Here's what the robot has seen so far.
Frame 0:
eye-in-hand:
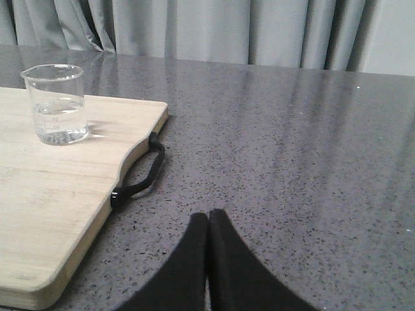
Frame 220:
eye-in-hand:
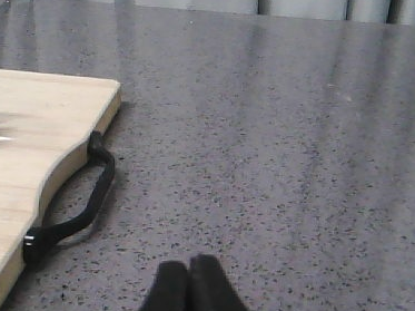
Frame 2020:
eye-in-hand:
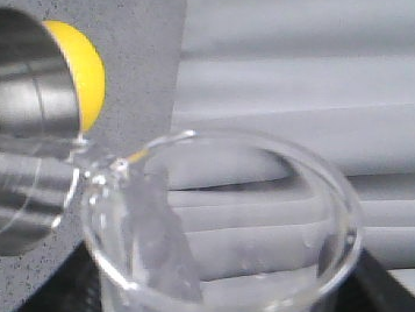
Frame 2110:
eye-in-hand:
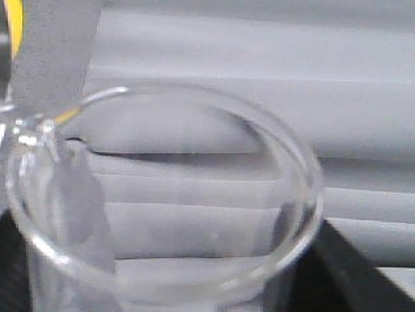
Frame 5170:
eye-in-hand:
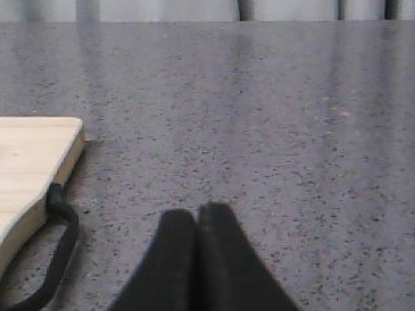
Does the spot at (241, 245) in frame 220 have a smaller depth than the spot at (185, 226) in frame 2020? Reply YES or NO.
NO
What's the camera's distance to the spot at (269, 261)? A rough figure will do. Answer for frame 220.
10in
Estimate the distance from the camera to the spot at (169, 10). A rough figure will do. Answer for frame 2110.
30in
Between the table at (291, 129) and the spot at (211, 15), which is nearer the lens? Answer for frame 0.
the table at (291, 129)
